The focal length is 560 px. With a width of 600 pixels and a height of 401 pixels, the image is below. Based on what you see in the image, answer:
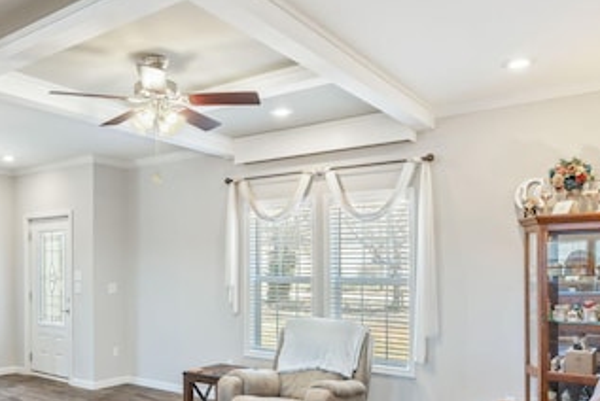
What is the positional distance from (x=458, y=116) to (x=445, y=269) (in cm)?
122

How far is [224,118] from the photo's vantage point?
4.98 meters

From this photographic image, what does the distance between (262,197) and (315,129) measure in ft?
3.00

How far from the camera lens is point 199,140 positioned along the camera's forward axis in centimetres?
536

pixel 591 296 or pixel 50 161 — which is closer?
pixel 591 296

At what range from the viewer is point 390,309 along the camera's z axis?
195 inches

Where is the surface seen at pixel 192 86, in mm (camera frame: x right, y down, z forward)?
(-847, -859, 4333)

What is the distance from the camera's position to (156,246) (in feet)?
21.3

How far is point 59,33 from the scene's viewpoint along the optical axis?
2.96m

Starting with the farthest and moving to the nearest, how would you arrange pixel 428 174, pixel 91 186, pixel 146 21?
pixel 91 186 → pixel 428 174 → pixel 146 21

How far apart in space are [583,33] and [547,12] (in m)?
0.42

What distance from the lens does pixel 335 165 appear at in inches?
209

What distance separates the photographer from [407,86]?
4.23 m

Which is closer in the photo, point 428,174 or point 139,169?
point 428,174

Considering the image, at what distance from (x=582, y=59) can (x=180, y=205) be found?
13.3ft

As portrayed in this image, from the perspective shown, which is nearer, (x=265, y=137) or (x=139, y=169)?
(x=265, y=137)

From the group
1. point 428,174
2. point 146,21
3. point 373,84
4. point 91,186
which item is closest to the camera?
point 146,21

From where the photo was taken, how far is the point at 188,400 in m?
4.44

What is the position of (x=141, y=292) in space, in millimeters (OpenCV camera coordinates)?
(-1970, 1130, 6573)

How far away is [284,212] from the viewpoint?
550 centimetres

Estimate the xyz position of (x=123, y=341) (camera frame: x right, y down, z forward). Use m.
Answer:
(-2.17, 1.73, 6.44)

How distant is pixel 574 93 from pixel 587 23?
42.9 inches

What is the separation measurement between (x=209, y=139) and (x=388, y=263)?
2074 mm
